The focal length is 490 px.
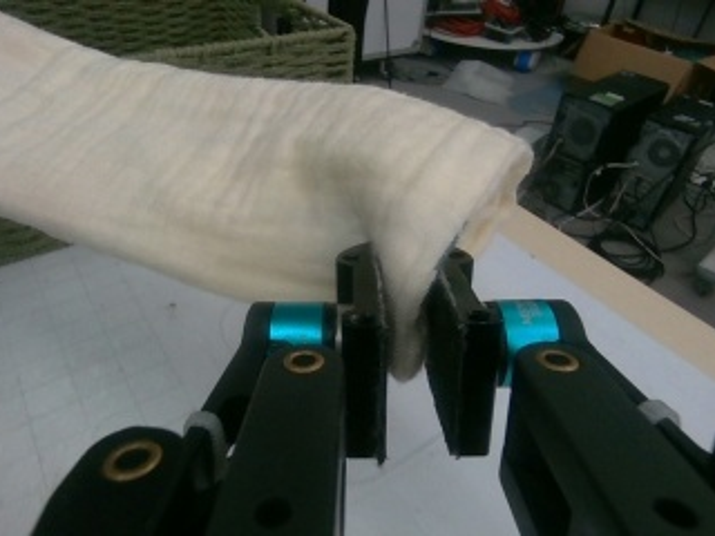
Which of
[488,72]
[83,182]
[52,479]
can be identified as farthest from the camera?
[488,72]

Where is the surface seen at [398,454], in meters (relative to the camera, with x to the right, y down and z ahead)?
(0.021, 0.094, 0.245)

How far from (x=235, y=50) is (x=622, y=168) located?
4.942 ft

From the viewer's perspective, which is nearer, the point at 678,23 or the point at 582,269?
the point at 582,269

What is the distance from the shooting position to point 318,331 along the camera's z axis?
7.8cm

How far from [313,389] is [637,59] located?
258.0 cm

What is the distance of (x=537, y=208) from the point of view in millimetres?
1592

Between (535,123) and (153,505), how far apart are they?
2.358 m

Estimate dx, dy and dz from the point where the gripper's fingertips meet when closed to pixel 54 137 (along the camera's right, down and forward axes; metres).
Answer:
(-0.106, -0.049, 0.044)

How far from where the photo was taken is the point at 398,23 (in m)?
2.183

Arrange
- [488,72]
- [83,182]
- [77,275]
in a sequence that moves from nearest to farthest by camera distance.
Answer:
[83,182]
[77,275]
[488,72]

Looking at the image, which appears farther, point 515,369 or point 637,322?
point 637,322

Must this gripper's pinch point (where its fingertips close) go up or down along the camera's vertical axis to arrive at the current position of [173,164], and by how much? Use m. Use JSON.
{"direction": "up", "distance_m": 0.037}

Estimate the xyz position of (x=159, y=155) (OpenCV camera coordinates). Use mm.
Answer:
(-60, -34, 147)

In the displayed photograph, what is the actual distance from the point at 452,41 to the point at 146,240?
9.022ft

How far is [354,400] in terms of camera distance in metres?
0.076

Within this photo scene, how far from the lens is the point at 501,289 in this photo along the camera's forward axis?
1.123 ft

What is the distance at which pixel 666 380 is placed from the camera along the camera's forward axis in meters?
0.293

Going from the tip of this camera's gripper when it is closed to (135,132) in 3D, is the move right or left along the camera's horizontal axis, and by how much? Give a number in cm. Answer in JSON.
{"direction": "left", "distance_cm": 7.8}

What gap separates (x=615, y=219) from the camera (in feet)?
5.133

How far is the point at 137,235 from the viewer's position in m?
0.148

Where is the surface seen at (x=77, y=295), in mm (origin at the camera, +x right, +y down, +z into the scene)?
(-180, 18, 307)

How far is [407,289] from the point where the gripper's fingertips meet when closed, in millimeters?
19

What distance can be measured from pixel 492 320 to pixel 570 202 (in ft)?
5.423

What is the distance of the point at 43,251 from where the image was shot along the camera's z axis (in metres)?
0.332

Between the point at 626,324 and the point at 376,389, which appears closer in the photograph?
the point at 376,389

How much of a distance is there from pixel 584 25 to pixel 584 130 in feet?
5.513
